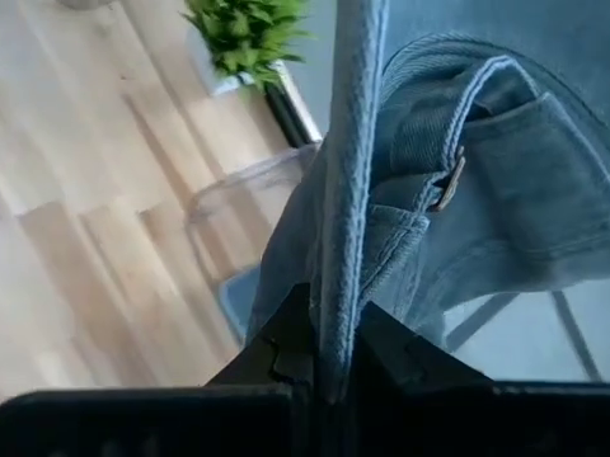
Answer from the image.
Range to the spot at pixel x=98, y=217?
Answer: 381 mm
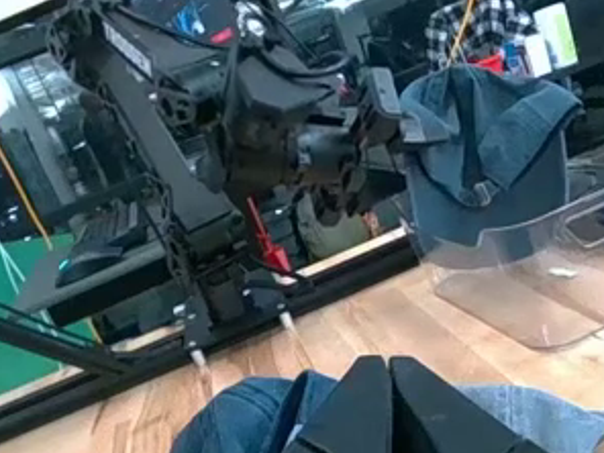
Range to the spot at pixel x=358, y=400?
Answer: 85 mm
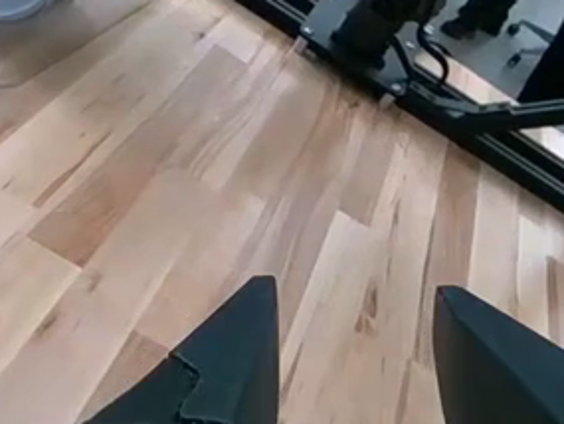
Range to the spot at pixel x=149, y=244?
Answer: 427 mm
